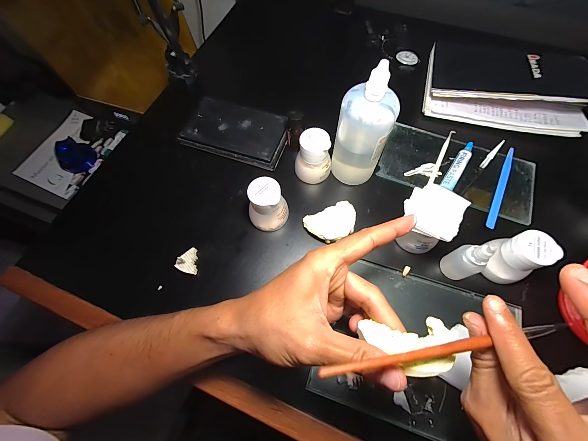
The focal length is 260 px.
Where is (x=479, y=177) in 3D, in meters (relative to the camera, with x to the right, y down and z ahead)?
(0.256, -0.059, 0.362)

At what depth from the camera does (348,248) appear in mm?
201

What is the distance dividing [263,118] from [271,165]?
80 millimetres

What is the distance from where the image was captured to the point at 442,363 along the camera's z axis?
0.16m

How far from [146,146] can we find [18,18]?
31.2 cm

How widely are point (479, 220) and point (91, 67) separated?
2.723 feet

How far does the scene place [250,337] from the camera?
18.9 centimetres

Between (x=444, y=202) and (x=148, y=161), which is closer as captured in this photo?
(x=444, y=202)

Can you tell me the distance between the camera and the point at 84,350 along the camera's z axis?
0.23 meters

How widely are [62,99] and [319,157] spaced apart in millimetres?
922

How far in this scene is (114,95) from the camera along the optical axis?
25.28 inches

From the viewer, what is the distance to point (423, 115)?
41.1 centimetres

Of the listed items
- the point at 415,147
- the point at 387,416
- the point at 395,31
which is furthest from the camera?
the point at 395,31

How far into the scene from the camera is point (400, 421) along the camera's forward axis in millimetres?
251

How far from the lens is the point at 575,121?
37.2 centimetres

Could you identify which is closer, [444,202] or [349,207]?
[444,202]

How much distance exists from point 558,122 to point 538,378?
407mm

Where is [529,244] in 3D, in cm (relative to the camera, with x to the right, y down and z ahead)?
(23.5, 2.4, 26.3)

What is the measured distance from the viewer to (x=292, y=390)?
507 mm

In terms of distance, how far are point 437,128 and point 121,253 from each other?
60.4 centimetres

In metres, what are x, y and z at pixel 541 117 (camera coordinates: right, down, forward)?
(0.361, -0.151, 0.383)

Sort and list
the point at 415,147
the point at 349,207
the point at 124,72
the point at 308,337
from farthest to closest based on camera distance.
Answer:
the point at 124,72, the point at 415,147, the point at 349,207, the point at 308,337

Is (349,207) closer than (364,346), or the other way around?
(364,346)
